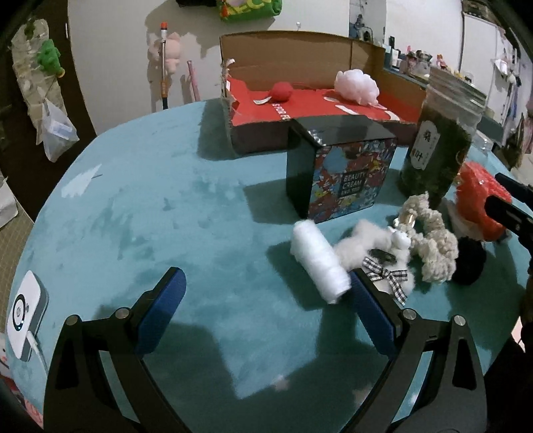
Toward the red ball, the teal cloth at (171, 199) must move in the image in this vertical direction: up.
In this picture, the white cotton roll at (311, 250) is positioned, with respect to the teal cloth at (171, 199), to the right.
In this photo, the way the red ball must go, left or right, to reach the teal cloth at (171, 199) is left.
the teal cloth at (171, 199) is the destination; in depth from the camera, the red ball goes closer
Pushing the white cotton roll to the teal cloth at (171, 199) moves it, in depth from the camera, farther
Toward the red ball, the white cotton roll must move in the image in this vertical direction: up.
